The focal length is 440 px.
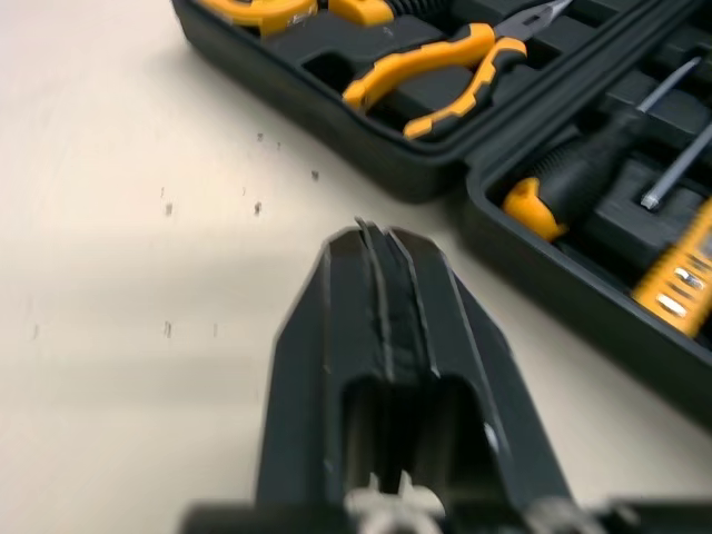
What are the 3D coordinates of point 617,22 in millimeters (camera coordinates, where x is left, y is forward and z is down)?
(-128, 210, -118)

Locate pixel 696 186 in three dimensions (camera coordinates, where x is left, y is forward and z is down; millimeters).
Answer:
(-136, 171, -32)

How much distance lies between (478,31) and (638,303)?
0.490ft

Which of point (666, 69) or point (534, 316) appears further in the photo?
point (666, 69)

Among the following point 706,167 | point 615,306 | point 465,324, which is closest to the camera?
point 465,324

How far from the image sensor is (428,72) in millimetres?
206

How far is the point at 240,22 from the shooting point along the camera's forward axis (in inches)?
8.79

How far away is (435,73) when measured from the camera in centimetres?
20.5

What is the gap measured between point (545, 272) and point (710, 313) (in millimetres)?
58

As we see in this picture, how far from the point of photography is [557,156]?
17.4 centimetres

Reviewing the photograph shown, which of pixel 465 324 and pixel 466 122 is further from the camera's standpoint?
pixel 466 122

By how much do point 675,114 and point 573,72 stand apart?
4.7 centimetres

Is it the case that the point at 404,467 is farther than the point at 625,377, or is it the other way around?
the point at 625,377

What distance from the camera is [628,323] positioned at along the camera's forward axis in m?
0.14

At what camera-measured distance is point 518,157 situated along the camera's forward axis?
0.555ft

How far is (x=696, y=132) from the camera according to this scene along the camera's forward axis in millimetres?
181

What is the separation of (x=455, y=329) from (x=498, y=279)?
0.352 feet

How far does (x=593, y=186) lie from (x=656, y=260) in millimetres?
35

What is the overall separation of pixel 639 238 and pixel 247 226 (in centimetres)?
14.8

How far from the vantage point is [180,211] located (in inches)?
7.49

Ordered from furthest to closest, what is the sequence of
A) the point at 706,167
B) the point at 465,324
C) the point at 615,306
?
1. the point at 706,167
2. the point at 615,306
3. the point at 465,324

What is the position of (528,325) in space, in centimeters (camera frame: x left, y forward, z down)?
(-6.0, 15.0, 2.1)

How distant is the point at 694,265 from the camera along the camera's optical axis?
148 mm
